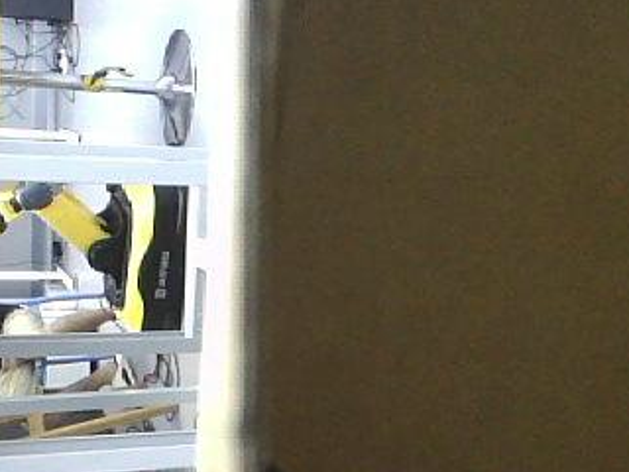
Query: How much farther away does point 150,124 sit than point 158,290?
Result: ~2.0 feet
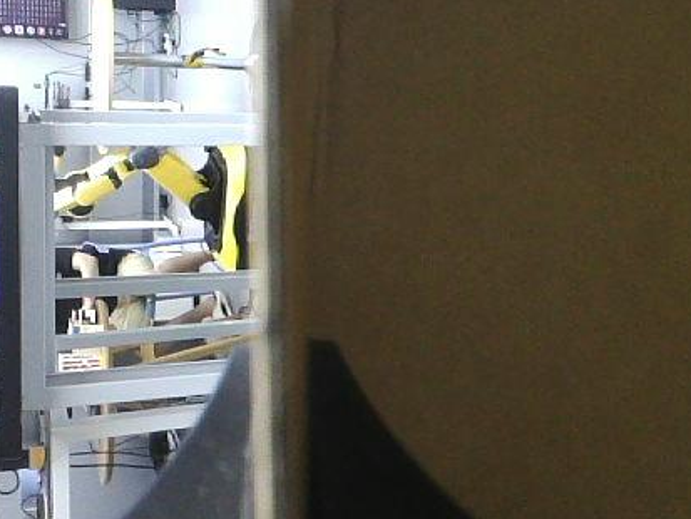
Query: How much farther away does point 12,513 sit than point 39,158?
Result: ~2.9 feet
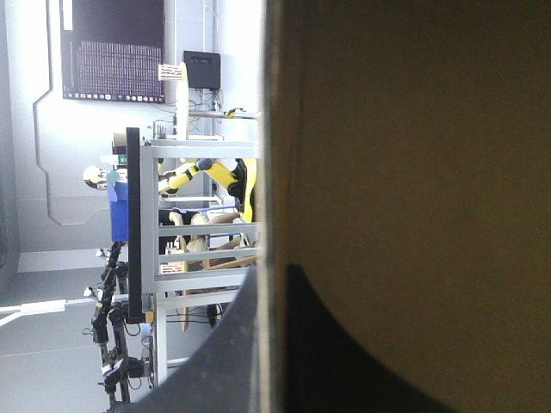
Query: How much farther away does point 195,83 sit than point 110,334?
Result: ~13.1 feet
